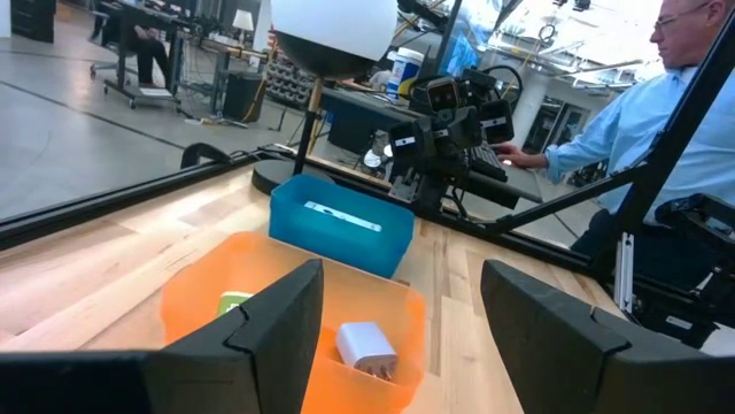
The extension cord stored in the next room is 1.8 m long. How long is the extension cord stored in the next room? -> The extension cord is 1.8 m long.
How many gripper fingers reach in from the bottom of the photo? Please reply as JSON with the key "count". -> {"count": 2}
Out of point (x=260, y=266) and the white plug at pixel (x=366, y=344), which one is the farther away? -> point (x=260, y=266)
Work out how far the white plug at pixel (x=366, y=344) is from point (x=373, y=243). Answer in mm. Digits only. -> 154
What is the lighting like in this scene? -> The room is brightly lit, with the upper right looking especially bright.
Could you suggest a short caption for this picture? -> Robot gripper over a workshop table
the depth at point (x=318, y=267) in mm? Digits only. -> 97
